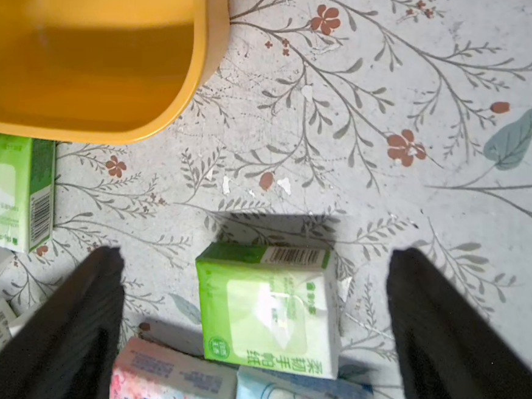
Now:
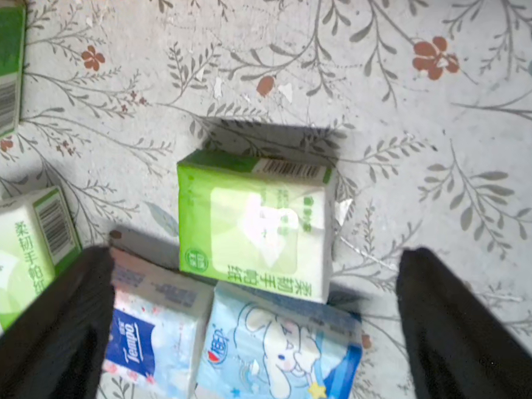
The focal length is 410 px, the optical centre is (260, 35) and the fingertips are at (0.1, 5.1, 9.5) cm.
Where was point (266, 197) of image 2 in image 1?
[274, 285]
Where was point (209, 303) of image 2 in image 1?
[234, 388]
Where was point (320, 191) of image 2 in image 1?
[319, 276]
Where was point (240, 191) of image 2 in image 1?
[251, 281]
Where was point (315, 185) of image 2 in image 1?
[315, 271]
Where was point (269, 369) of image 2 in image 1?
out of view
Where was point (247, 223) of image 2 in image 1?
[260, 310]
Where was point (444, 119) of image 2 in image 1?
[420, 200]
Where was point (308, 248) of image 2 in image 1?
[315, 328]
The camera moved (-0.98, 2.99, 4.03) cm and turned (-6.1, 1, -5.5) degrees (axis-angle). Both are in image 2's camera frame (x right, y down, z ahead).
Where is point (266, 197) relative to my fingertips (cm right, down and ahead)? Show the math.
In image 1: (274, 285)
Lens distortion: small, but non-square pixels can throw off triangulation
Estimated depth ≈ 18.4 cm
Right of the camera ≈ 0.3 cm
Down from the camera ≈ 6.8 cm
Offset = (right, down, depth) - fingertips = (0.3, 6.8, 18.4) - (0.1, 5.1, 9.5) = (0.2, 1.7, 8.9) cm
Is that point where the fingertips would close? no
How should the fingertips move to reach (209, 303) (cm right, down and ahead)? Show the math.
In image 1: (234, 388)
Lens distortion: small, but non-square pixels can throw off triangulation
Estimated depth ≈ 21.9 cm
Right of the camera ≈ -2.7 cm
Down from the camera ≈ 13.4 cm
Offset = (right, down, depth) - fingertips = (-2.7, 13.4, 21.9) - (0.1, 5.1, 9.5) = (-2.8, 8.3, 12.4) cm
Is that point where the fingertips would close? no
